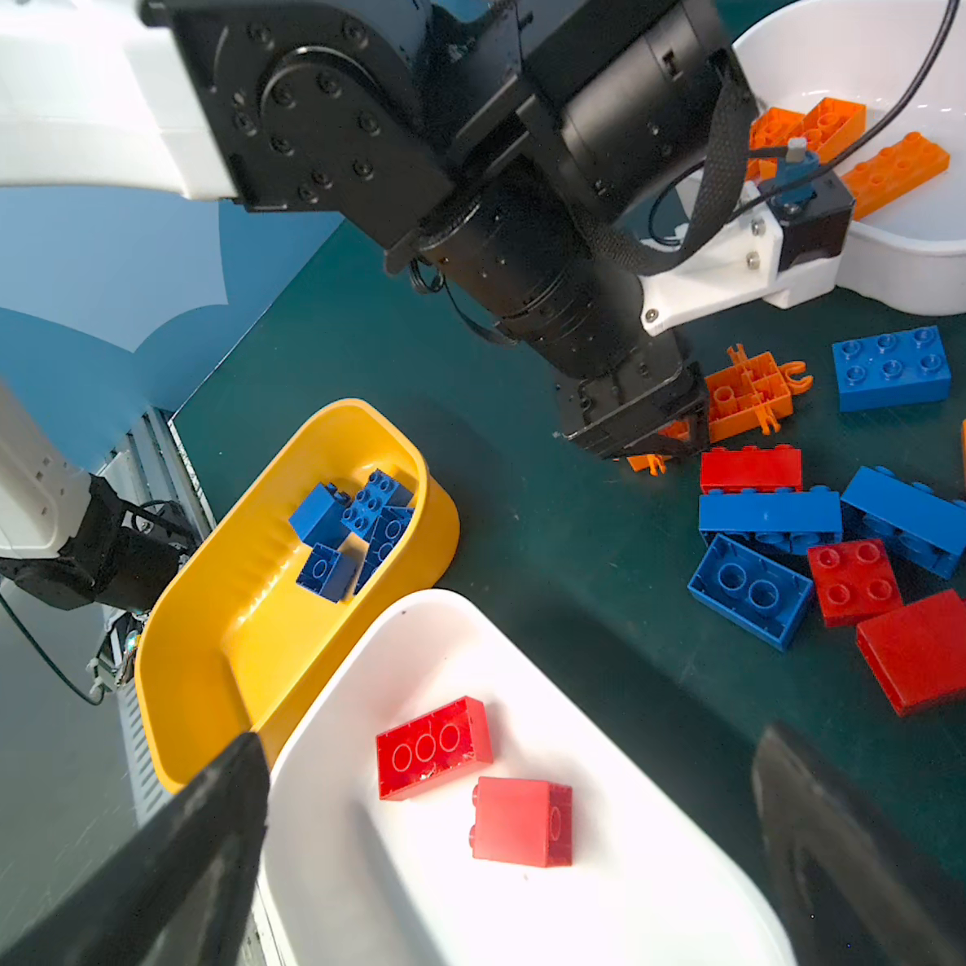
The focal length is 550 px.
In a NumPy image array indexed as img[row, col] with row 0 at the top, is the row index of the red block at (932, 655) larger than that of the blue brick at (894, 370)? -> yes
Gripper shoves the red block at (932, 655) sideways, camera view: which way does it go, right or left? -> right
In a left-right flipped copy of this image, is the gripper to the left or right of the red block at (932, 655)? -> right
